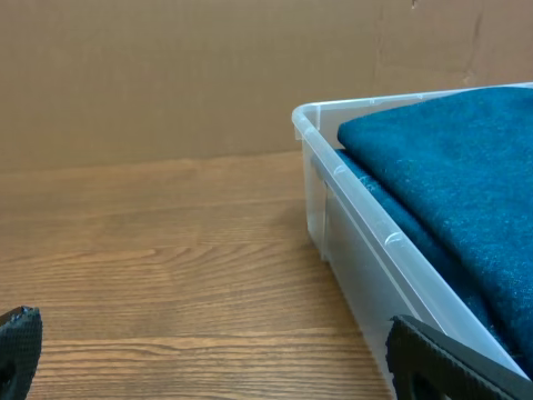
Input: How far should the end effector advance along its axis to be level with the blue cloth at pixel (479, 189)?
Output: 12 cm
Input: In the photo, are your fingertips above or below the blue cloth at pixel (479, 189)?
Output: below
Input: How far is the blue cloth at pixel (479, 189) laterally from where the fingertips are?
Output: right: 16 cm
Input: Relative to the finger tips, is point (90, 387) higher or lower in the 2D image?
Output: lower
